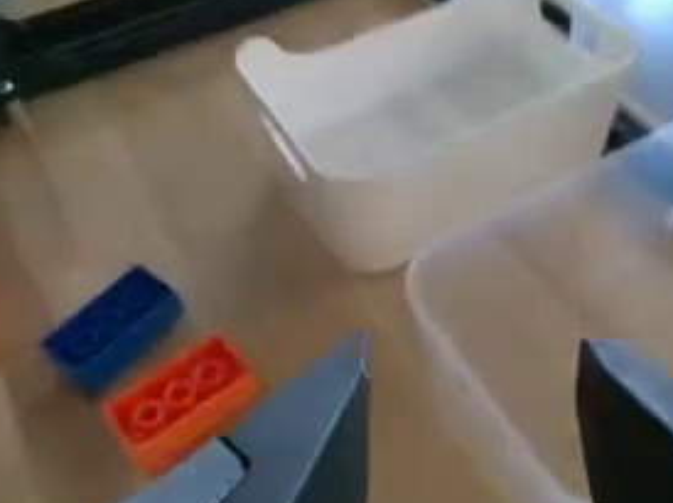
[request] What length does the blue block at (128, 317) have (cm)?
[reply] 6.2 cm
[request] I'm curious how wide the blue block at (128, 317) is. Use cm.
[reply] 3.9 cm
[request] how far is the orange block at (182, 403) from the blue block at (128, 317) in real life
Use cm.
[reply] 6.1 cm
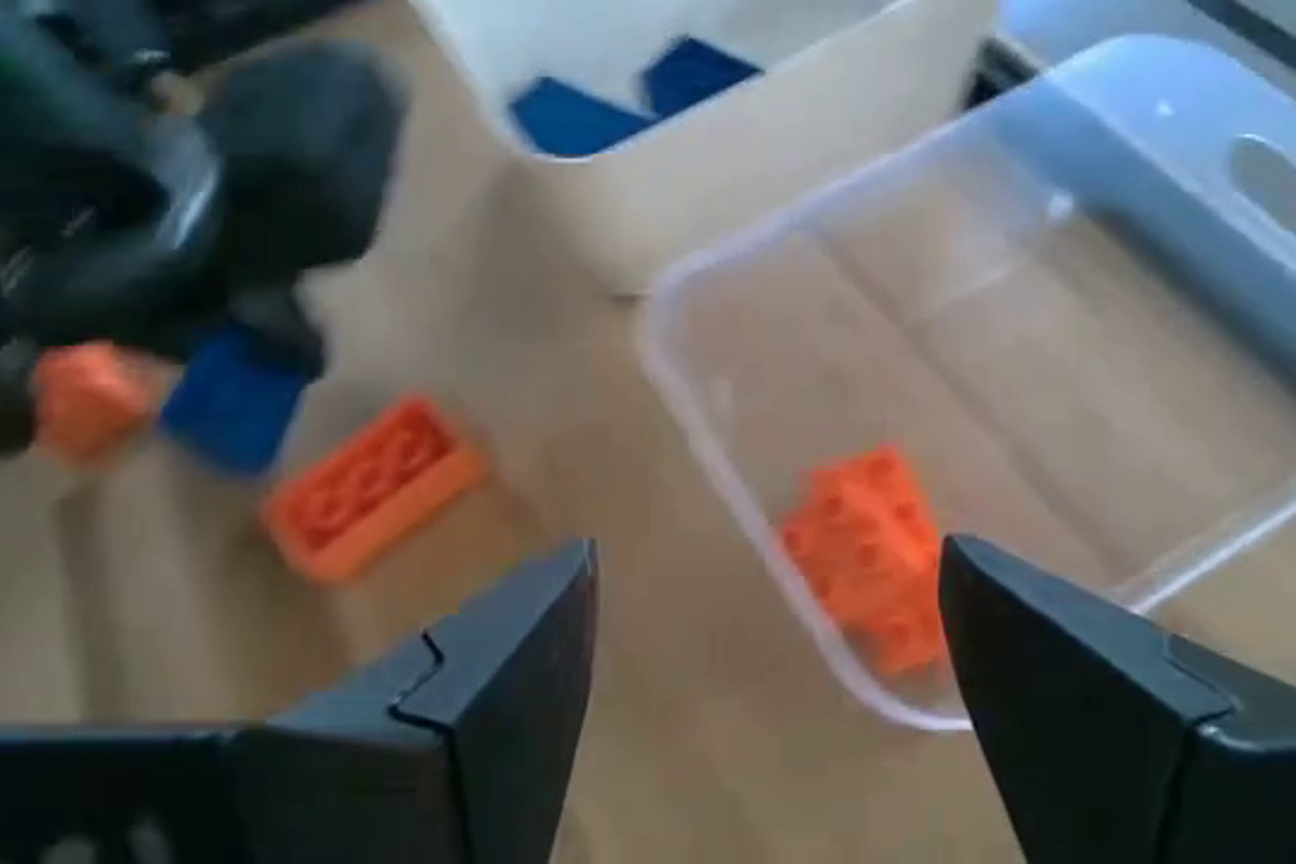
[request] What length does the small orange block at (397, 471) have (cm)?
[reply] 6.6 cm
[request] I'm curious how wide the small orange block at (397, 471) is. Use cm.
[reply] 3.7 cm
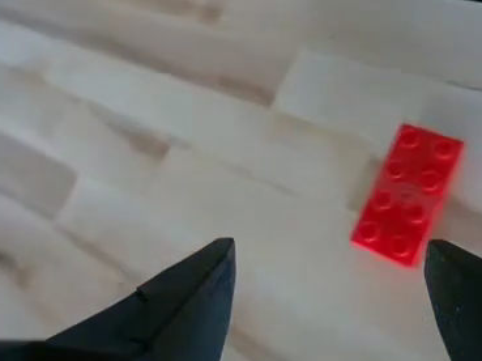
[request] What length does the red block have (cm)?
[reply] 6.3 cm
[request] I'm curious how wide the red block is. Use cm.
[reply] 3.2 cm
